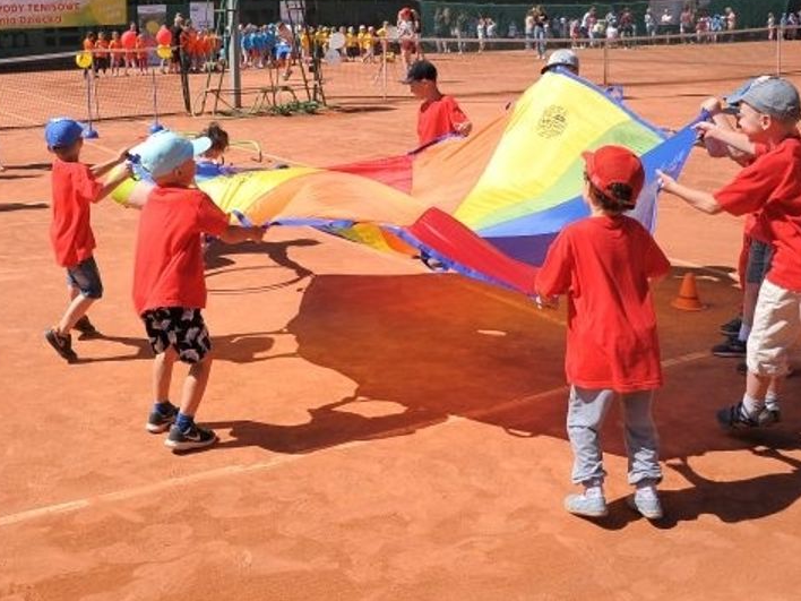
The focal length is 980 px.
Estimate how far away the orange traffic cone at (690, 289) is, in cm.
746.1
